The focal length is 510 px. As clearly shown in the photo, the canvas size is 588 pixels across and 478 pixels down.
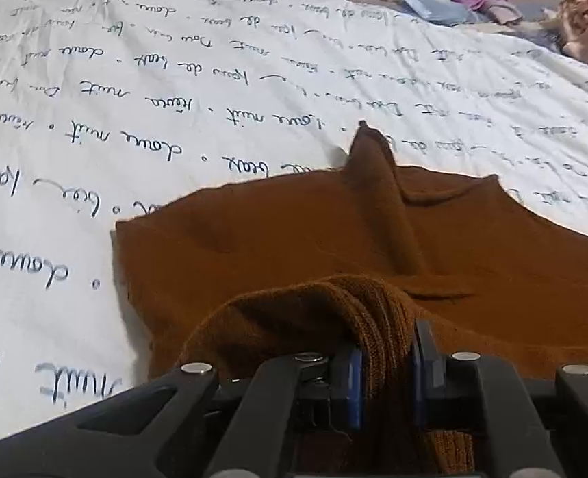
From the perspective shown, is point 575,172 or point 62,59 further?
point 575,172

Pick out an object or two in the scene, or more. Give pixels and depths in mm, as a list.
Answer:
- white bedsheet (50, 108): 376 mm
- brown knit sweater (393, 247): 351 mm

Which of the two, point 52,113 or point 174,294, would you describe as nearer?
point 174,294

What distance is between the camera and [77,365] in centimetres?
24.8

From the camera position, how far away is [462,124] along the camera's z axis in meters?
0.528

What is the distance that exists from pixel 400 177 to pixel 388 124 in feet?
0.317

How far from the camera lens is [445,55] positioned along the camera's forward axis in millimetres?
616

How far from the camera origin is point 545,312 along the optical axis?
1.096 feet

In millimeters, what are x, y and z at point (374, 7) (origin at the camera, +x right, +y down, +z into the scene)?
(103, -321, 658)

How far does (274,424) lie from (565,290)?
0.349m

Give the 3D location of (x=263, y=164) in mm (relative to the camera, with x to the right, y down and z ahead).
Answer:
(-25, -59, 407)

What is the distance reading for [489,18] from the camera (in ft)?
3.596

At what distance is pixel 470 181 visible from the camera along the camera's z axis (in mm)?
436

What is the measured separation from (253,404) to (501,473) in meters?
0.041

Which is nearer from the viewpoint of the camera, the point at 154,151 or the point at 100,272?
the point at 100,272

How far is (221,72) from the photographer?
18.92 inches

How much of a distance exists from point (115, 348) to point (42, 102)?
0.772 ft

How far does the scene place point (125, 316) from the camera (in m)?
0.279
